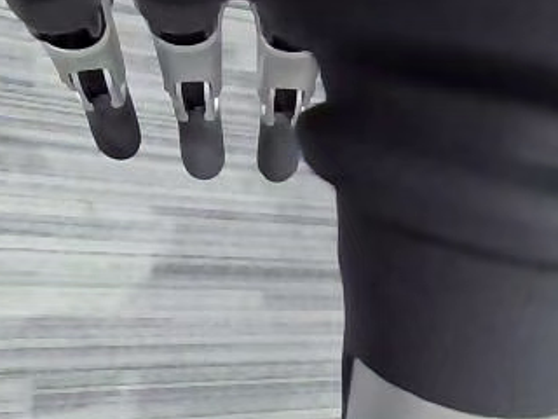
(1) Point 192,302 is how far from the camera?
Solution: The depth is 65.7 cm.
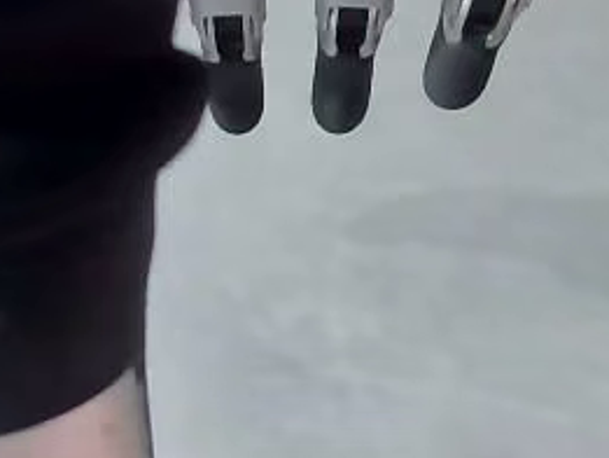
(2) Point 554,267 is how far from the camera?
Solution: The depth is 23.4 cm.
